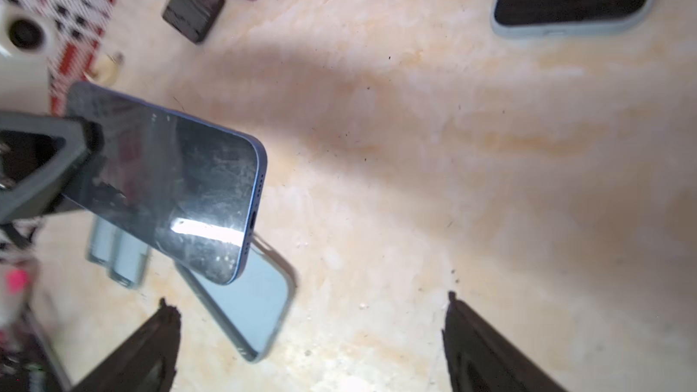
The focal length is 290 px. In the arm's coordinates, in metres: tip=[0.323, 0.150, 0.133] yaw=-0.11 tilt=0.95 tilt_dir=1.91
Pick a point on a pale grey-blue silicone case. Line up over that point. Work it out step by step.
Pale grey-blue silicone case: at (609, 25)
Where the gripper would land: (402, 302)
Error right in the picture ≈ 0.131 m
Error up in the picture ≈ 0.133 m
Picture right, in the arm's axes = (cos(yaw), sin(yaw)) = (cos(-0.11), sin(-0.11)) = (0.994, -0.110)
Picture up, in the arm's axes = (-sin(yaw), cos(yaw)) = (0.110, 0.994)
Move = error right * picture right + error up * picture up = 0.131 * (0.994, -0.110) + 0.133 * (0.110, 0.994) = (0.145, 0.118) m
Goal = tip + move = (0.323, 0.150) + (0.145, 0.118) = (0.468, 0.268) m
Distance to move = sqrt(0.145^2 + 0.118^2) = 0.187 m
Lined up already (within 0.02 m)? 0.187 >= 0.02, so no
